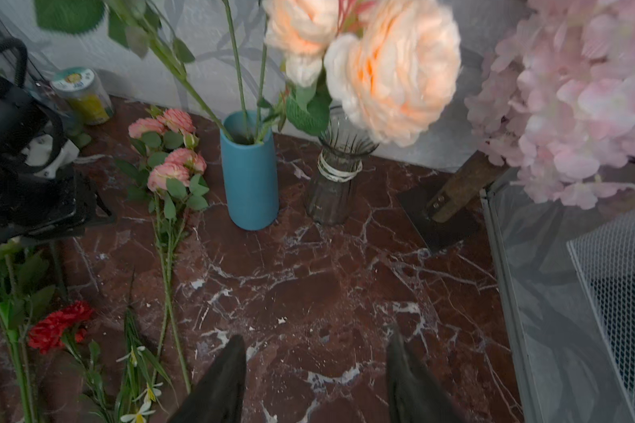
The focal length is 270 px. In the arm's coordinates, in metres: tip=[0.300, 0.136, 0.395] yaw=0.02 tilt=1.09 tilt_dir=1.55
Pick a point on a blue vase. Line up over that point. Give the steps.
Blue vase: at (249, 171)
Going straight down, the gripper lands at: (292, 388)
Gap right in the image: about -0.080 m
Gap up in the image: about 0.239 m
Image right, in the arm's axes = (cos(yaw), sin(yaw)) = (cos(0.02), sin(0.02)) = (1.000, 0.020)
Image up, in the arm's axes = (-sin(yaw), cos(yaw)) = (-0.020, 1.000)
Move = gap right * image right + gap up * image up = -0.080 * (1.000, 0.020) + 0.239 * (-0.020, 1.000) = (-0.085, 0.237) m
Goal = tip + move = (0.300, 0.136) + (-0.085, 0.237) = (0.215, 0.373) m
Length of the move = sqrt((-0.085)^2 + 0.237^2) = 0.252 m
Lined up before the move (within 0.02 m)? 0.252 >= 0.02, so no
